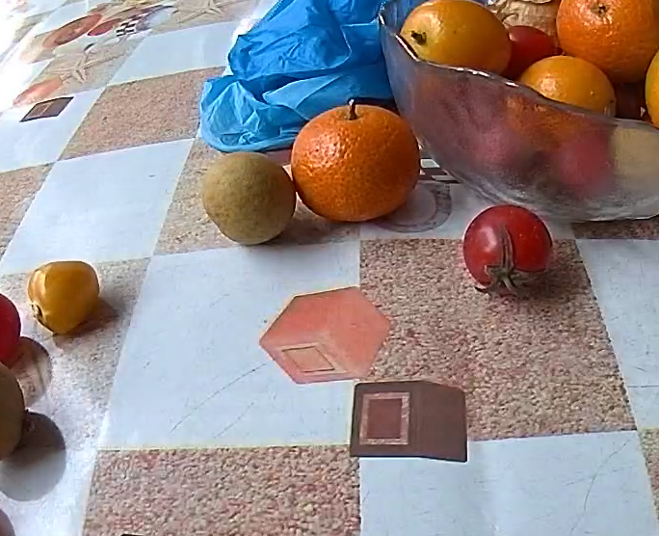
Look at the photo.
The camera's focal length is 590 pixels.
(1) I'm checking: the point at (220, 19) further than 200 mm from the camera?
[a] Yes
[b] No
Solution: [a]
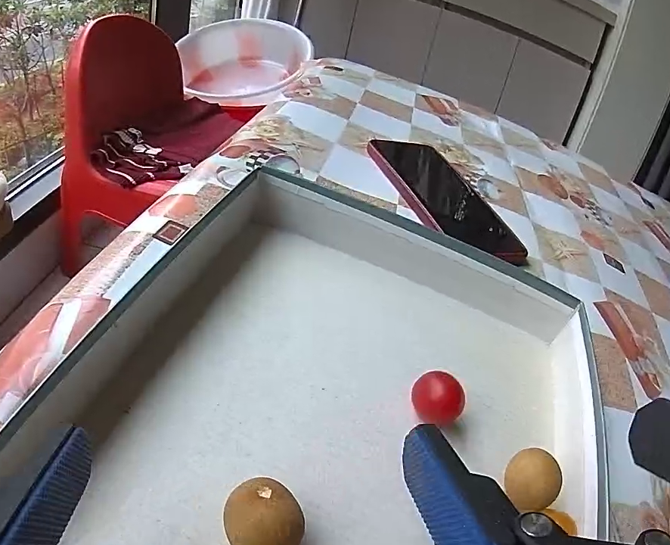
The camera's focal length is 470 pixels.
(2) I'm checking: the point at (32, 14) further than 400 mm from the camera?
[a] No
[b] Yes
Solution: [b]
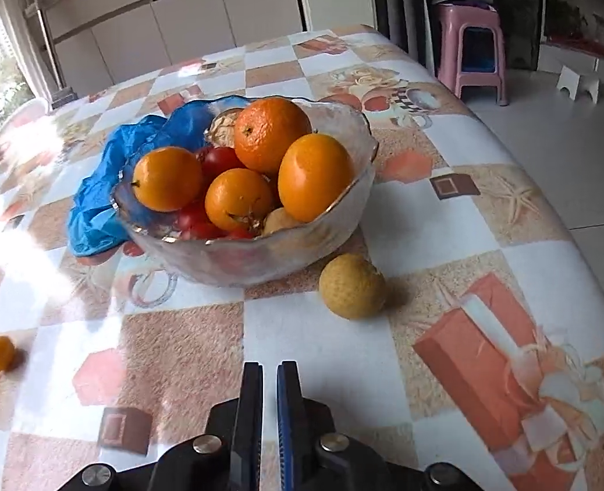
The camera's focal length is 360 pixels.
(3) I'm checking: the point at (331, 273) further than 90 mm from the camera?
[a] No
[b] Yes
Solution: [b]
